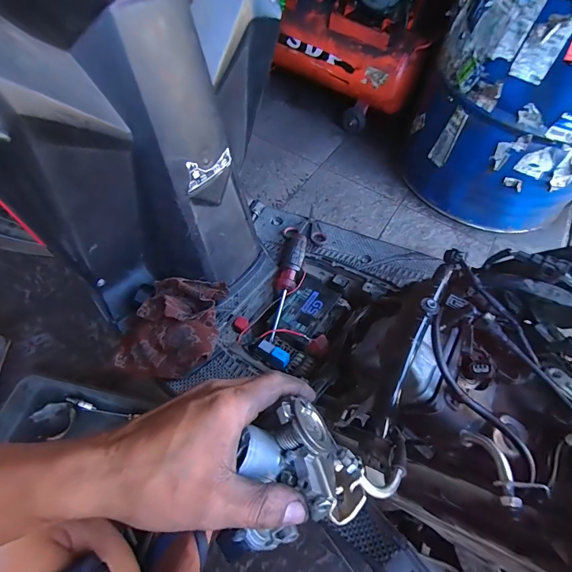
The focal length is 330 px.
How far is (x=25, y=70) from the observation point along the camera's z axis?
254 mm

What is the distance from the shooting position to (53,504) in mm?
182

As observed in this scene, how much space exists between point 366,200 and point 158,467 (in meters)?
1.000

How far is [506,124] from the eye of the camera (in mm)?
793

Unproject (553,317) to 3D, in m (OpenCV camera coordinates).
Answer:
(0.320, 0.037, 0.400)

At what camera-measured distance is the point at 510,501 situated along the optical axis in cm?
21.5

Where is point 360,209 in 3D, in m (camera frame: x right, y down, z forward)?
(0.232, -0.237, 1.039)

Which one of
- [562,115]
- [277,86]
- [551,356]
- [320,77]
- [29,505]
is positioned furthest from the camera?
[277,86]

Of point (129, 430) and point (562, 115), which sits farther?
point (562, 115)

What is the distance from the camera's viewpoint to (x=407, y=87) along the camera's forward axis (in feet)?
3.562

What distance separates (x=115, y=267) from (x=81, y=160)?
17.2 centimetres

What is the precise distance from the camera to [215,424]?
0.207 metres

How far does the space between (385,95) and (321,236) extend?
77.1 centimetres

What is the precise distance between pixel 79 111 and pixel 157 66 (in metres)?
0.082

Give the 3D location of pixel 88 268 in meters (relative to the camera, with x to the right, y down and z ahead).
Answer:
(-0.239, -0.021, 0.405)

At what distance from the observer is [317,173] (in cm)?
110.7

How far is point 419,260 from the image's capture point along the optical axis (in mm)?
543

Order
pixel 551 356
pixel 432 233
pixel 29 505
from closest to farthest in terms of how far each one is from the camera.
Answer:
pixel 29 505
pixel 551 356
pixel 432 233

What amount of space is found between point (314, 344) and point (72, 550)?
33.4 cm

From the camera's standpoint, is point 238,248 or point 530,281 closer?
point 530,281

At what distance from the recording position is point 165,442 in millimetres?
199

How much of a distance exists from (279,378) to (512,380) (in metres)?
0.277
